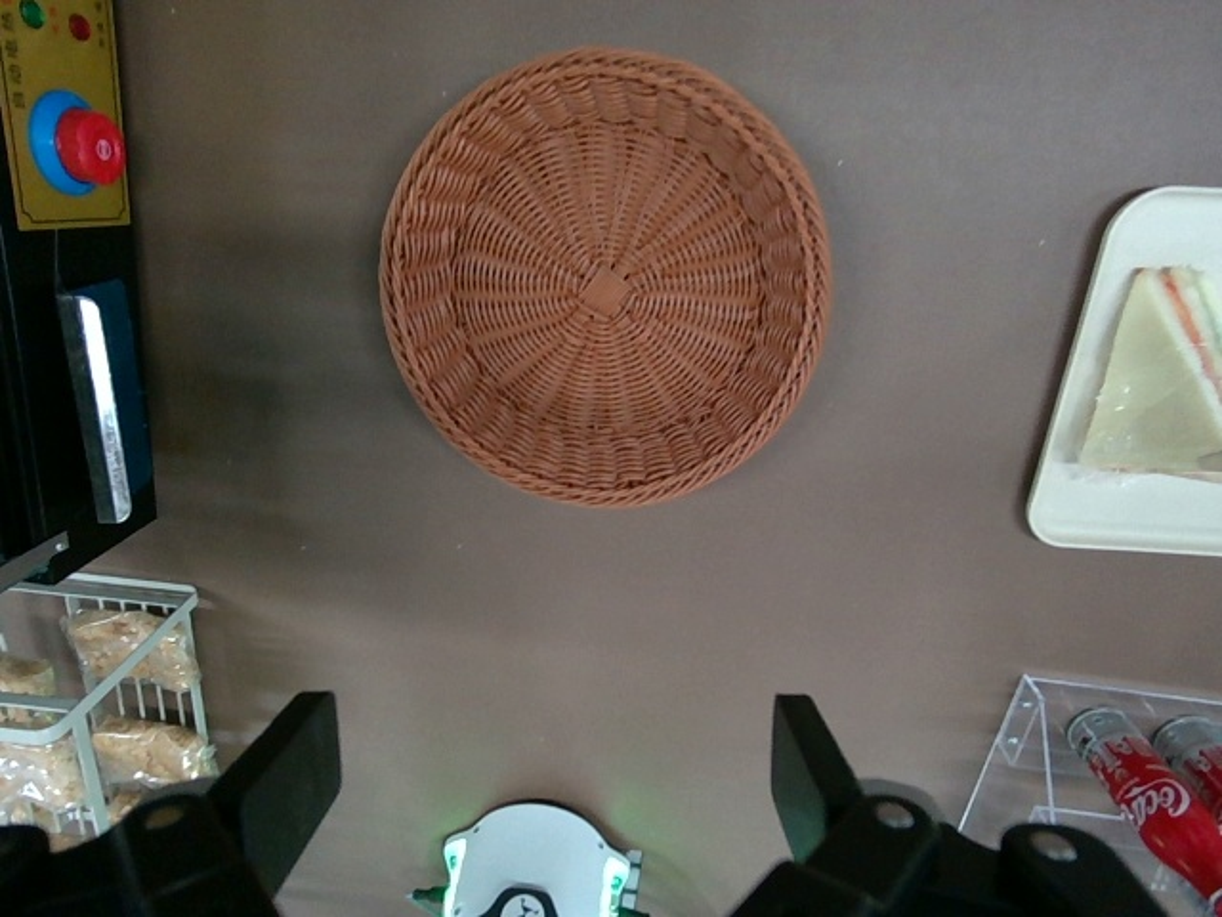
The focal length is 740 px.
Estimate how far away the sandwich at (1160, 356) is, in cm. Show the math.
Physical span ≈ 14.1 cm
Endpoints: (1149, 472), (1170, 266)
Apparent span = √((1170 − 1149)² + (472 − 266)²) = 207 px
Depth = focal length × physical span ÷ apparent span = 740 × 14.1 ÷ 207 = 50.4 cm
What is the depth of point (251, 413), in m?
0.59
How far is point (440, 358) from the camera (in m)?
0.53
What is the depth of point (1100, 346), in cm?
52.6
